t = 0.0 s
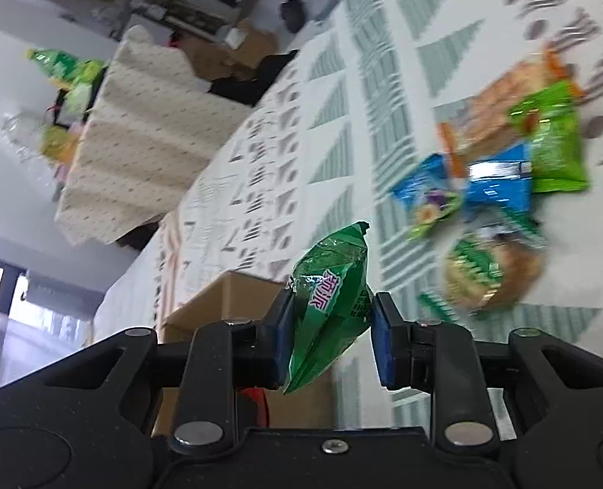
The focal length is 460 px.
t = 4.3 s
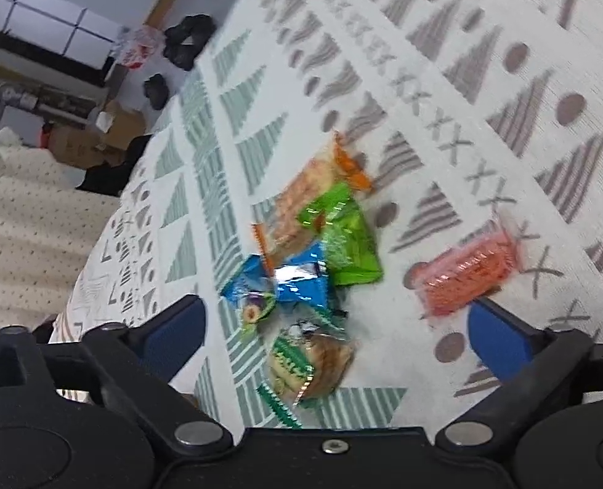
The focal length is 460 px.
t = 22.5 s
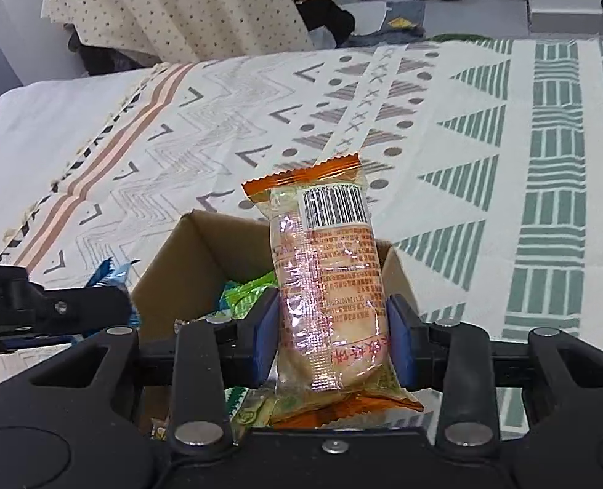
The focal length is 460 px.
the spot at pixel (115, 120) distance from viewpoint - 69.6 cm
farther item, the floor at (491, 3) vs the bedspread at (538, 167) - the floor
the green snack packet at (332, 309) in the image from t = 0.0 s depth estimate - 13.0 cm
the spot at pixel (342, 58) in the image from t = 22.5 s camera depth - 58.3 cm
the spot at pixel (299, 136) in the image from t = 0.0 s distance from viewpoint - 54.5 cm
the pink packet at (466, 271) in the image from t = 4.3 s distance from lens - 19.8 cm
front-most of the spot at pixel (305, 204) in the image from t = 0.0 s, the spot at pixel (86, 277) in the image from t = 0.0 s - the spot at pixel (305, 204) in the image from t = 0.0 s
